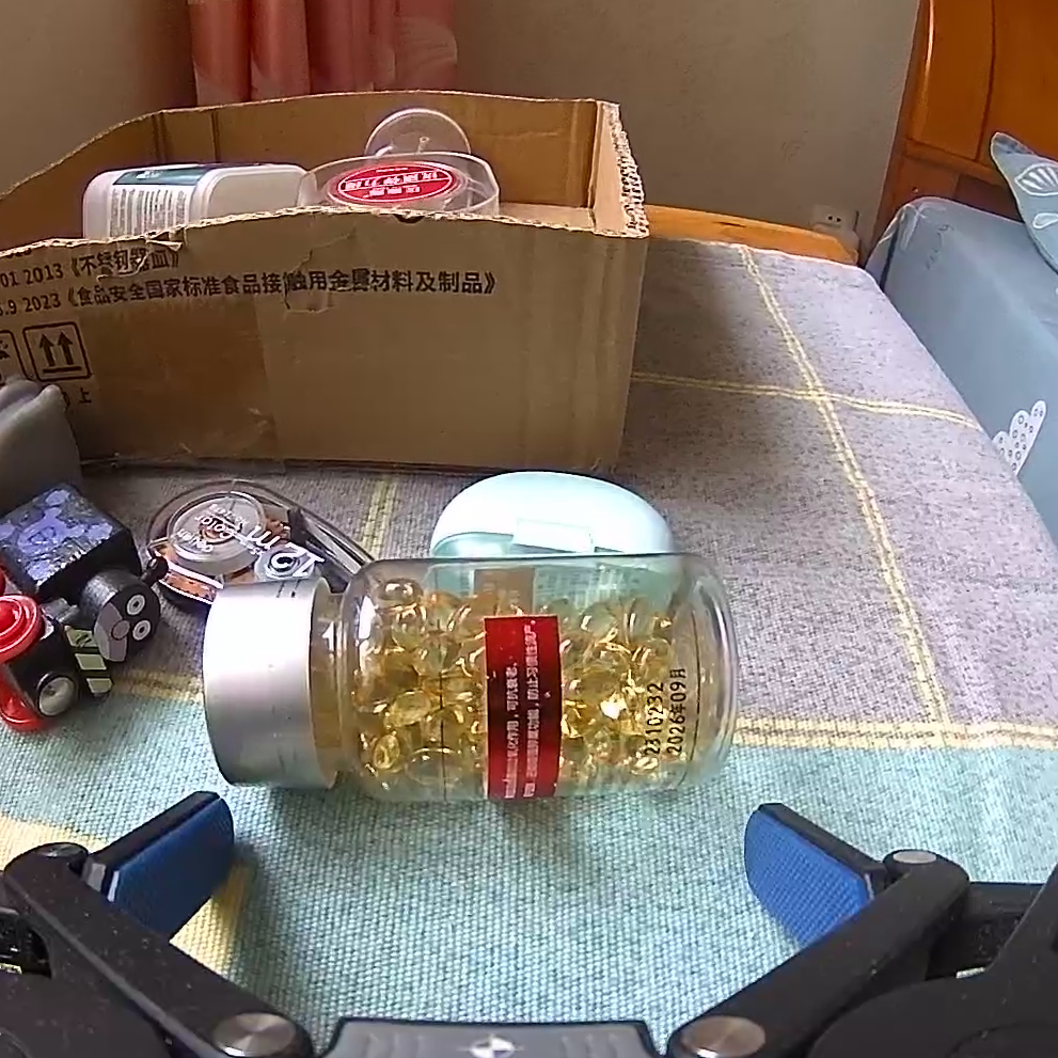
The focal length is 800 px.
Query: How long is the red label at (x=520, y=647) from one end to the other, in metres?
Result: Probably 0.031 metres.
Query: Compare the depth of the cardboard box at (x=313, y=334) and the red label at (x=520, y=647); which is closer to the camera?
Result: The red label is nearer.
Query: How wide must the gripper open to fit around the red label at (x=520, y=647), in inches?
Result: I'd estimate 0.5 inches.
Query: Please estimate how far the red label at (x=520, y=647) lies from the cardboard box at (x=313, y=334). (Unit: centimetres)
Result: Straight line: 11.0 centimetres.
